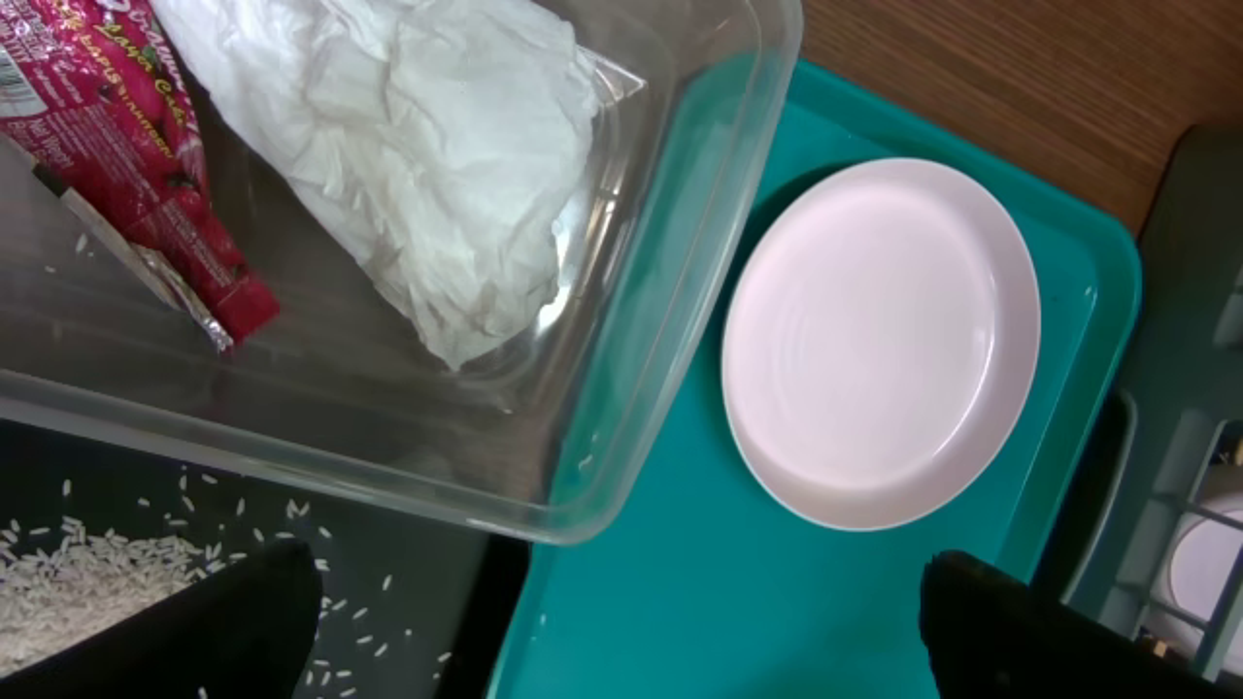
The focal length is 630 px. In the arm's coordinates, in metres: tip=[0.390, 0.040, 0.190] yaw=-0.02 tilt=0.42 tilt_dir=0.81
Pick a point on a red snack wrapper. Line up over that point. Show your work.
Red snack wrapper: pixel (98, 113)
Spot straight below the gripper: (496, 363)
Error right in the picture ≈ -0.124 m
Error up in the picture ≈ 0.089 m
Picture right, in the arm's axes = (cos(yaw), sin(yaw)) = (cos(-0.02), sin(-0.02)) = (1.000, -0.020)
Picture up, in the arm's axes = (-sin(yaw), cos(yaw)) = (0.020, 1.000)
Move = error right × picture right + error up × picture up = -0.124 × (1.000, -0.020) + 0.089 × (0.020, 1.000) = (-0.122, 0.091) m
New position = tip + move = (0.390, 0.040) + (-0.122, 0.091) = (0.268, 0.131) m
Length of the move = √((-0.122)² + 0.091²) = 0.152 m
Lined up before the move (within 0.02 m)? 0.152 ≥ 0.02, so no
